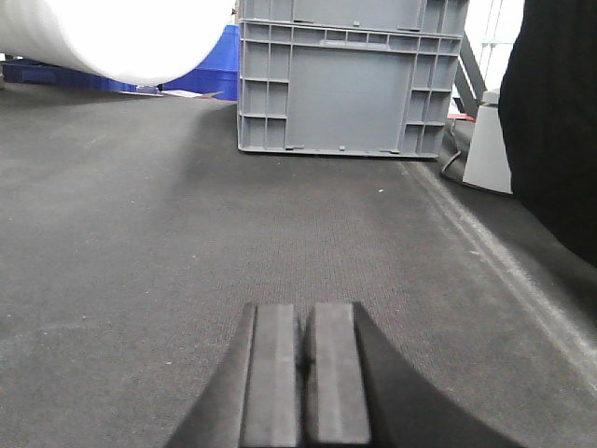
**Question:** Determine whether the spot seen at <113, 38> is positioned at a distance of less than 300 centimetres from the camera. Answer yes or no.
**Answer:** yes

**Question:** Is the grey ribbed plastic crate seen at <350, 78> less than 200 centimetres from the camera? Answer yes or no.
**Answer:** yes

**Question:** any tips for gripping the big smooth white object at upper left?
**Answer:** Close on it slowly and evenly, since its smooth rounded surface could slip out of the jaws.

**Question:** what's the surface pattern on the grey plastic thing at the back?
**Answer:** It has raised ribs that divide its side into rectangular panels.

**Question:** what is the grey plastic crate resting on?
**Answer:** It's sitting on the dark, matte tabletop.

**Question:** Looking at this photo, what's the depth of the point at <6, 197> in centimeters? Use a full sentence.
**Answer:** The point at <6, 197> appears at a camera distance of 59.3 centimetres.

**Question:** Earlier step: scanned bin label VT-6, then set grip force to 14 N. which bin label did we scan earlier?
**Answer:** VT-6

